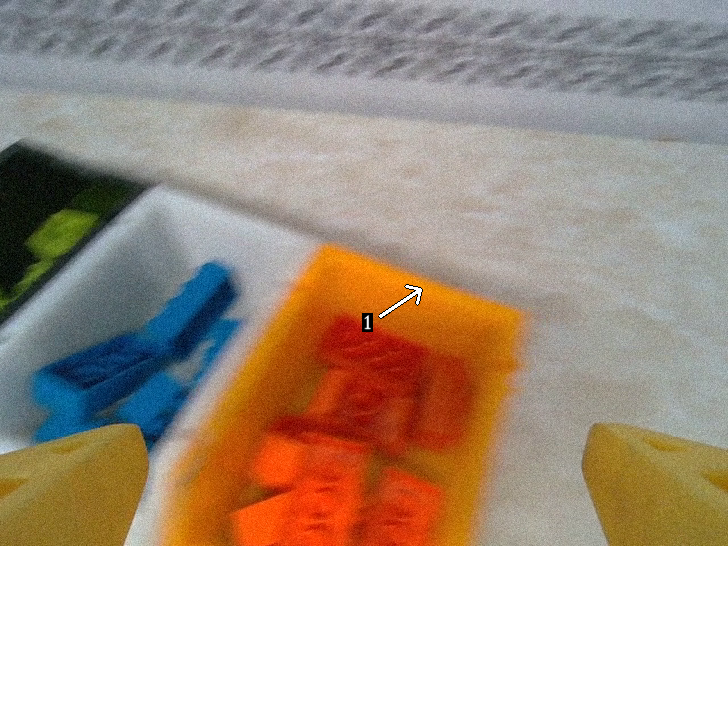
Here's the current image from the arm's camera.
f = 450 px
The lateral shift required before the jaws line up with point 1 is 0.03 metres to the right.
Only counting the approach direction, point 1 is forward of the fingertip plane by 0.15 metres.
